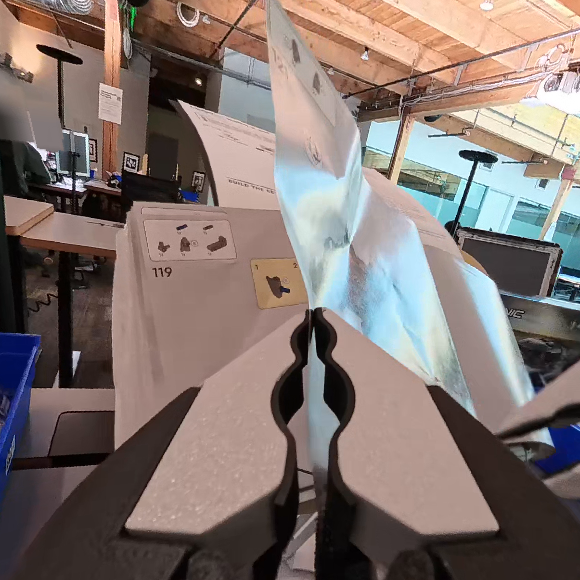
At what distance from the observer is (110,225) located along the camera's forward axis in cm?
211.0

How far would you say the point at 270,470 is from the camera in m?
0.069

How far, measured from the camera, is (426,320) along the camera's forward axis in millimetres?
248

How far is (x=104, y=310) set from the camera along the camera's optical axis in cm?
300.1

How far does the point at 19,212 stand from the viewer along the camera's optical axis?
5.694 feet

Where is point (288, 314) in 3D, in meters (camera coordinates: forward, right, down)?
(0.268, 0.000, 0.020)

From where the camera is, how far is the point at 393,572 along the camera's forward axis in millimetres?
50

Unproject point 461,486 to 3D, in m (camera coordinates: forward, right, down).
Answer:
(0.063, 0.031, 0.036)

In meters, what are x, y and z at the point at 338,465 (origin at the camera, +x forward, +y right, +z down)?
(0.069, 0.010, 0.034)

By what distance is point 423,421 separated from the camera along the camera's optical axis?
0.079 m

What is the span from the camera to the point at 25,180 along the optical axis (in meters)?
3.351

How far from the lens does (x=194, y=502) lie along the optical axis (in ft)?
0.209
